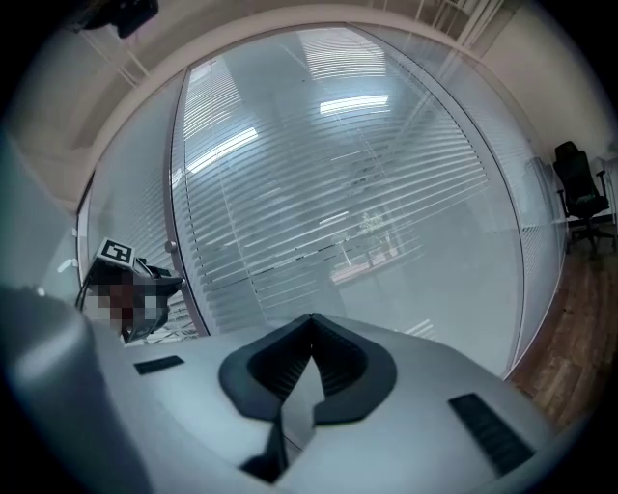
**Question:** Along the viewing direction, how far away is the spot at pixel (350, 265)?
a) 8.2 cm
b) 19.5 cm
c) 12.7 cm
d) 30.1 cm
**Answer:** d)

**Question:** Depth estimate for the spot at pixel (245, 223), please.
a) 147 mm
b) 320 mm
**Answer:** b)

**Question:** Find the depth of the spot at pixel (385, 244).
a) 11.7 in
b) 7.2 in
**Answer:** a)

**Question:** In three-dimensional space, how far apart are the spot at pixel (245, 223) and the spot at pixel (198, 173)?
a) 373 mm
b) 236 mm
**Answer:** b)

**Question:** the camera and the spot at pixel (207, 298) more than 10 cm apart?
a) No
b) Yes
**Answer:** b)

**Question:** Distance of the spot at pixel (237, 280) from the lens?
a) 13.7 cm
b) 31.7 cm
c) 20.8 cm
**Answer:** b)

